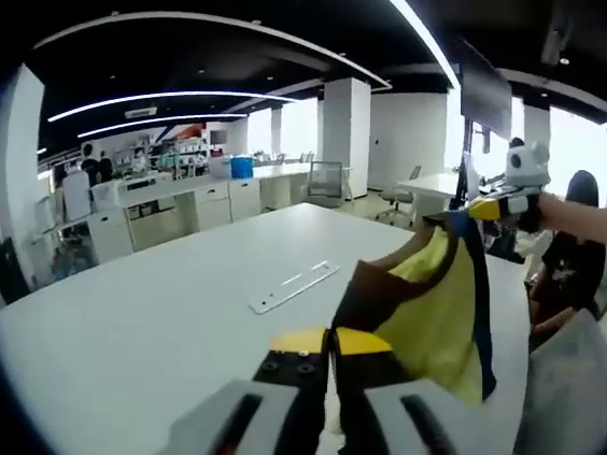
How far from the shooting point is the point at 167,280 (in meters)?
0.59

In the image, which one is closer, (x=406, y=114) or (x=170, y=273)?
(x=170, y=273)

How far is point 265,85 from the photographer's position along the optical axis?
487.3 centimetres

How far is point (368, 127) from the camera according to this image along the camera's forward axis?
4.66 meters

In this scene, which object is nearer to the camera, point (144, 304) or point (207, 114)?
point (144, 304)

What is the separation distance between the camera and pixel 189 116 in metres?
5.75

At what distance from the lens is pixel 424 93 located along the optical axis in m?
3.99

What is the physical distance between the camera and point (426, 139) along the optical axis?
4.30 m

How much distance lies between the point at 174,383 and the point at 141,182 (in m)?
4.89

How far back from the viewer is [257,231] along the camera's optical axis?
0.95 m

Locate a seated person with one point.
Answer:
(578, 243)

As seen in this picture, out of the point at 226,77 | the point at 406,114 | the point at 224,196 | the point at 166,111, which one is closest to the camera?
the point at 224,196

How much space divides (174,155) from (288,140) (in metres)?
3.24

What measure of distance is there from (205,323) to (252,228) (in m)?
0.58

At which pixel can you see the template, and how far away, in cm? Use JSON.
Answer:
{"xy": [294, 287], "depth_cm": 57.5}

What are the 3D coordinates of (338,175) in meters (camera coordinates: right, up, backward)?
(0.482, 0.728, -3.109)

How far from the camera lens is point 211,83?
13.647 ft

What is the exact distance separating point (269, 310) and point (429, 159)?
514.0cm

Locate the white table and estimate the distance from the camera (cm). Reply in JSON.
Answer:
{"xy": [169, 314], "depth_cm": 45.4}

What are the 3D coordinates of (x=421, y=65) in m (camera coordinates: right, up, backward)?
(2.124, 3.143, -3.058)
